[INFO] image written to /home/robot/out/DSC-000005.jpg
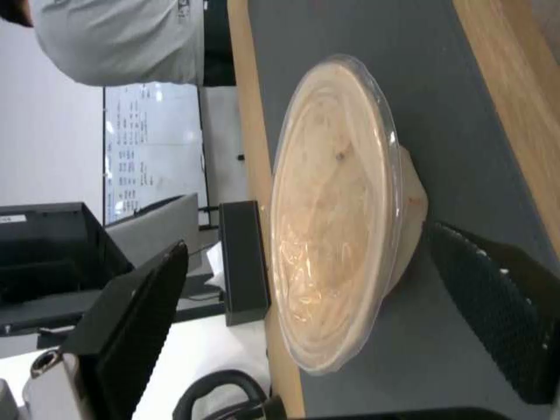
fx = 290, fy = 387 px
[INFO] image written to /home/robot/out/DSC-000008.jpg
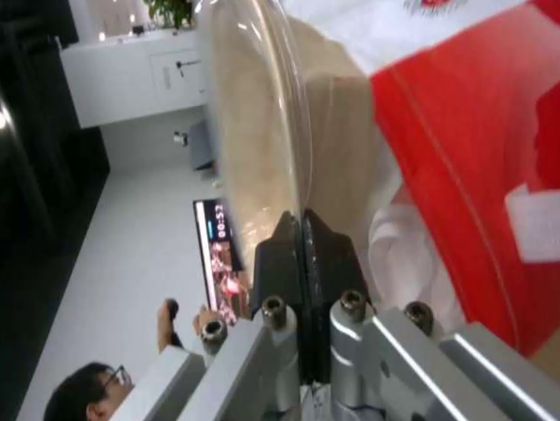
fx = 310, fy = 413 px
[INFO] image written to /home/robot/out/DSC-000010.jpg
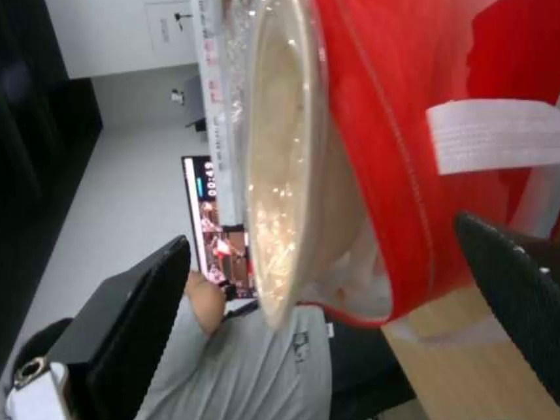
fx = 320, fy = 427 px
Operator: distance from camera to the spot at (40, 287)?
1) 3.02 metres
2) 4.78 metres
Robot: 1
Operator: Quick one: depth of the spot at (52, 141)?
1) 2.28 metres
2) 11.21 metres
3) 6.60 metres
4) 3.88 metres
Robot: 4
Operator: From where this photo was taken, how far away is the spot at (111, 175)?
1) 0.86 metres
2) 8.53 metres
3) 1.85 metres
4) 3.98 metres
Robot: 4
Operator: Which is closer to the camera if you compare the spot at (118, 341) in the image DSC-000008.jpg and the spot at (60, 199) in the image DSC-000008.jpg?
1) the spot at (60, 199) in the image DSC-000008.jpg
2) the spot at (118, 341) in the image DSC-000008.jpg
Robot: 2
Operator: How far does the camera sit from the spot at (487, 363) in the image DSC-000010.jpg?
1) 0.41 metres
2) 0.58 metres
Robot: 1
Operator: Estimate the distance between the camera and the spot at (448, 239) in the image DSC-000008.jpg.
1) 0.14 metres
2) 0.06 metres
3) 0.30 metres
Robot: 1
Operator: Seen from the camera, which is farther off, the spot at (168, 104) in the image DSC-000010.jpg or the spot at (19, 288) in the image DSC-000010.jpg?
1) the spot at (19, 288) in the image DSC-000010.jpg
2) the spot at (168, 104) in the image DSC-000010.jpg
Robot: 2
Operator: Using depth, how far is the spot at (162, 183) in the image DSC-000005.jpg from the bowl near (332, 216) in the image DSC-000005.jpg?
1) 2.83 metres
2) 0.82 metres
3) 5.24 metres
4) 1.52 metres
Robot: 1
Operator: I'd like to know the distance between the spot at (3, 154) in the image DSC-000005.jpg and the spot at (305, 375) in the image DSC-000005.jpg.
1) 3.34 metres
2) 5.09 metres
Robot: 1
